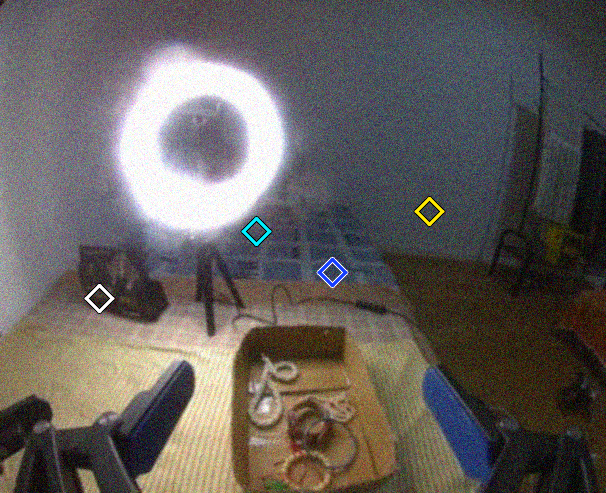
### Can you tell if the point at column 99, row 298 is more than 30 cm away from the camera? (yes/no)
Yes

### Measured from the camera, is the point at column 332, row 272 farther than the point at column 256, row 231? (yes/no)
No

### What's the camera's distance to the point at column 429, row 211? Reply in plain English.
The point at column 429, row 211 has a depth from the camera of 178.5 cm.

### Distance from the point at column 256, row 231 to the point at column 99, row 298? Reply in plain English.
The distance of the point at column 99, row 298 from the point at column 256, row 231 is about 69.3 cm.

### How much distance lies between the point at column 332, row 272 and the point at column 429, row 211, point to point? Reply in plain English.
Between the point at column 332, row 272 and the point at column 429, row 211, the distance is 131.1 cm.

